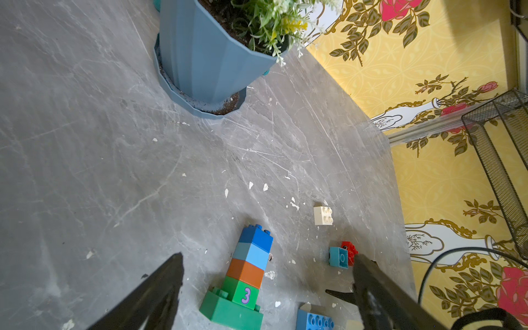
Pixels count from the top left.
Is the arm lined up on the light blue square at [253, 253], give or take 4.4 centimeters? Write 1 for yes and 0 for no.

0

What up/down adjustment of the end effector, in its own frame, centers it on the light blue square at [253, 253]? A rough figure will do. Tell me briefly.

The gripper should go 11 centimeters down.

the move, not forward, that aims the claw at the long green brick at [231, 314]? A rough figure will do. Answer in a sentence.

The gripper is lined up with the long green brick at [231, 314] once it moves 3 centimeters left and 13 centimeters down.

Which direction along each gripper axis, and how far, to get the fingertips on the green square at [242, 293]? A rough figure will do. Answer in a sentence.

To bring the fingertips to the green square at [242, 293], the gripper must move 2 centimeters left, 12 centimeters down and 6 centimeters forward.

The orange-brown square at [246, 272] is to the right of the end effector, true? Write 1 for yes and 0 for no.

0

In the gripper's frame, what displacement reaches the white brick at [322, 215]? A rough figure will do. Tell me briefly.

Shift 11 centimeters right, 16 centimeters down and 21 centimeters forward.

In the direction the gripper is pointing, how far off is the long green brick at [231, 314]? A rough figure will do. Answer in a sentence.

Depth-wise, along the approach, the long green brick at [231, 314] lies in front of the fingers by 4 centimeters.

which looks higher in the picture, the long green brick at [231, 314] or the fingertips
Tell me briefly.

In the picture, the fingertips appear higher than the long green brick at [231, 314].

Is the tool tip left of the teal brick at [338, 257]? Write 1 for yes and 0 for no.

1

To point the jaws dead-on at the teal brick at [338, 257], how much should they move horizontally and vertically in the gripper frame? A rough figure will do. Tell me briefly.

The gripper should go 14 centimeters right and 22 centimeters down.

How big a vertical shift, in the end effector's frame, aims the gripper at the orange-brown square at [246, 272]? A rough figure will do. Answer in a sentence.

The up/down offset of the orange-brown square at [246, 272] from the tool axis, in the gripper's frame, is 12 centimeters down.

